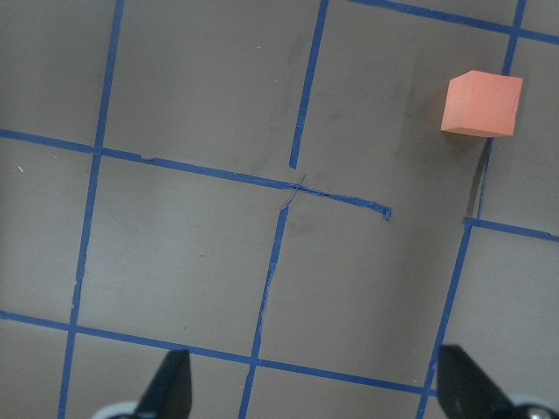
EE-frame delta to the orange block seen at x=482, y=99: 20.7 centimetres right; 14.9 centimetres up; 30.4 centimetres forward
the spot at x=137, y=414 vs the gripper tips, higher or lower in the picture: lower
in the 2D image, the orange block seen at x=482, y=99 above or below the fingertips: above
